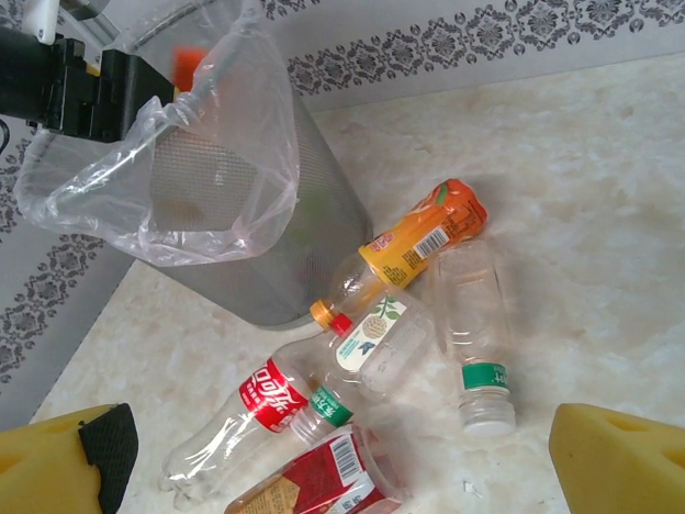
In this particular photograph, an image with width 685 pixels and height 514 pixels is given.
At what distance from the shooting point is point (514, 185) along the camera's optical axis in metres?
0.473

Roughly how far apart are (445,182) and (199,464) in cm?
36.8

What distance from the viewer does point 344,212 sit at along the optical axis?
463 mm

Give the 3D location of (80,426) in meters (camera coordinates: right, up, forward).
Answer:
(-0.048, -0.031, 0.078)

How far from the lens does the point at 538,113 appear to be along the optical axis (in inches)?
20.17

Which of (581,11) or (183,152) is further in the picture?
(581,11)

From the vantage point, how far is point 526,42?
518 millimetres

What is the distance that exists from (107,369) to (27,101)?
47.5cm

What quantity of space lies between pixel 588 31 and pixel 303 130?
0.350 metres

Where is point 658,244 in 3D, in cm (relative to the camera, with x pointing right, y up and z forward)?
(27.0, 1.1, 36.6)

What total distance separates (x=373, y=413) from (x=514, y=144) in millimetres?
342

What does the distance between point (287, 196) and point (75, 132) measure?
0.497 ft

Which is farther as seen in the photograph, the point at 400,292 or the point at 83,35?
the point at 83,35

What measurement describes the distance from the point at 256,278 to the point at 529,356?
0.254m

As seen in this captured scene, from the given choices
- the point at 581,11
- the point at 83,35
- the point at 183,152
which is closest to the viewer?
the point at 183,152

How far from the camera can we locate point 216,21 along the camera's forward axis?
0.426m

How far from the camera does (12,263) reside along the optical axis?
0.689 metres

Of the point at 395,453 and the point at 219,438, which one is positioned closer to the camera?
the point at 395,453

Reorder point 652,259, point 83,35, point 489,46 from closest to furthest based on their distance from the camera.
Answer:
point 652,259 < point 489,46 < point 83,35

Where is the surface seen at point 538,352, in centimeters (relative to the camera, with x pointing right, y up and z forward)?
(16.7, -8.1, 36.5)

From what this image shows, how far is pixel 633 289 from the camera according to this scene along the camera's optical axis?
356mm

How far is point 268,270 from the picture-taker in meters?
0.410

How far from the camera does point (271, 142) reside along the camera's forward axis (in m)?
0.330
